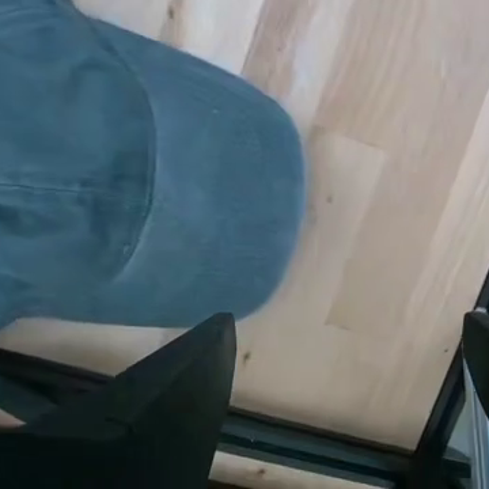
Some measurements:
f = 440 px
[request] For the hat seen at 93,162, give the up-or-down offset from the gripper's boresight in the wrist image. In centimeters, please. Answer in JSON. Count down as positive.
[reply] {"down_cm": -2.0}
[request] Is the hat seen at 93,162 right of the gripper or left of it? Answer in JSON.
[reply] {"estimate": "left"}
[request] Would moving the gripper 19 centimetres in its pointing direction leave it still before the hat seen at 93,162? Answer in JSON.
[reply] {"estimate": false}
